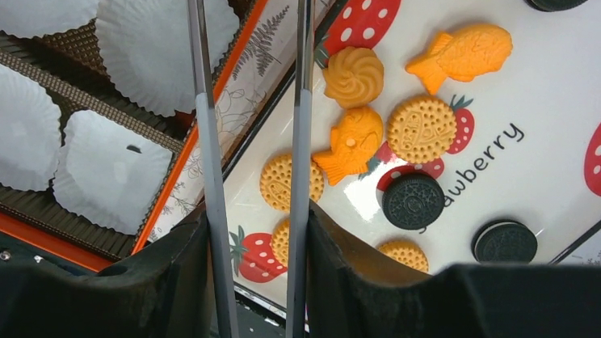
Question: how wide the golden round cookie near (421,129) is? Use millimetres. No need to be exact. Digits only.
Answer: 47

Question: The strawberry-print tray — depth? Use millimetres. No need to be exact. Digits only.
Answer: 266

